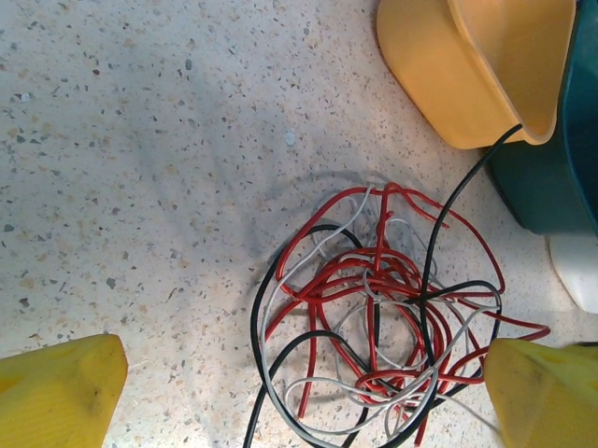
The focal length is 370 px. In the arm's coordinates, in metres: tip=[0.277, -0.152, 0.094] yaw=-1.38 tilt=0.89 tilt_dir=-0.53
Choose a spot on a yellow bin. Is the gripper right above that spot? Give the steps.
Yellow bin: pixel (467, 65)
Where the gripper would land: (183, 324)
Offset right in the image ≈ 0.145 m
Offset up in the image ≈ 0.148 m
Image right, in the arm's axes = (cos(yaw), sin(yaw)) = (cos(-1.38), sin(-1.38)) = (0.190, -0.982)
Image up, in the arm's axes = (-sin(yaw), cos(yaw)) = (0.982, 0.190)
Move = offset right × image right + offset up × image up = 0.145 × (0.190, -0.982) + 0.148 × (0.982, 0.190) = (0.173, -0.114) m
New position = tip + move = (0.277, -0.152) + (0.173, -0.114) = (0.450, -0.266) m
Distance to move = √(0.173² + (-0.114)²) = 0.207 m
Lined up (within 0.02 m)? 0.207 ≥ 0.02, so no
